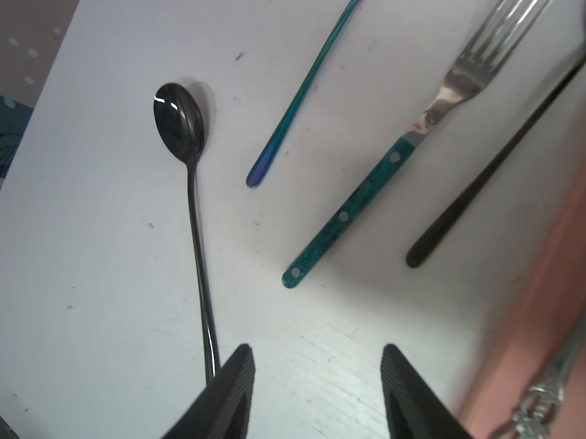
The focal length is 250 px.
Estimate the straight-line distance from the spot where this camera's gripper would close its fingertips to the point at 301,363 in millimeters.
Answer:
79

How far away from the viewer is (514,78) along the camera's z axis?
0.14 m

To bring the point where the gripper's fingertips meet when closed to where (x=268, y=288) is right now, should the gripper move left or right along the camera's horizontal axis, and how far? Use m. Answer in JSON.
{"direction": "left", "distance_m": 0.026}

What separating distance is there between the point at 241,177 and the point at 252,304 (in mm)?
87

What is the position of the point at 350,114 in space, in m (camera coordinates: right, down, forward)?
(0.041, -0.068, 0.168)

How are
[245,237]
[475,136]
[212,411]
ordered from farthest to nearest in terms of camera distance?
1. [245,237]
2. [475,136]
3. [212,411]

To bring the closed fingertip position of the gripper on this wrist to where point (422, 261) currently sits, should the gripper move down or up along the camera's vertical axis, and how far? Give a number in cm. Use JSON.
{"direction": "up", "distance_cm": 2.6}

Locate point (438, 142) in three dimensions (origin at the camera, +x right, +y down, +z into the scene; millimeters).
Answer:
(93, -46, 148)

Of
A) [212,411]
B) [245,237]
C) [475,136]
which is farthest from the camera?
[245,237]

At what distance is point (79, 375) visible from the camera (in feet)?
0.73

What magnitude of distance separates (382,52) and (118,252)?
253 millimetres

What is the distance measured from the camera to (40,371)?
236 millimetres

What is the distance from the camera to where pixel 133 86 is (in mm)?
234

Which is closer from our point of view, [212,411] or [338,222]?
[212,411]

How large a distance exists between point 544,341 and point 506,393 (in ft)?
0.11

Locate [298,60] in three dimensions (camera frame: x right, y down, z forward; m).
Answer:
(0.005, -0.111, 0.184)

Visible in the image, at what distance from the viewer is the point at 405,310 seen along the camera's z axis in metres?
0.15

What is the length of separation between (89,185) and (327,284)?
0.23 m

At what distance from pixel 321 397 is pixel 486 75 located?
0.22m

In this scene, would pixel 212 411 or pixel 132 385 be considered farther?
pixel 132 385

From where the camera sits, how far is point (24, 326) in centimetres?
24.8

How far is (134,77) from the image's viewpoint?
235 millimetres

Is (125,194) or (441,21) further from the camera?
(125,194)

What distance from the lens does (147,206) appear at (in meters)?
0.22

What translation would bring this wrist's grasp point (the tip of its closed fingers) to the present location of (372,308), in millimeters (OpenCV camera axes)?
(41, 2, 57)

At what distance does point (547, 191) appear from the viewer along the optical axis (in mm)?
127

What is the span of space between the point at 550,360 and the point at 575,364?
11 mm
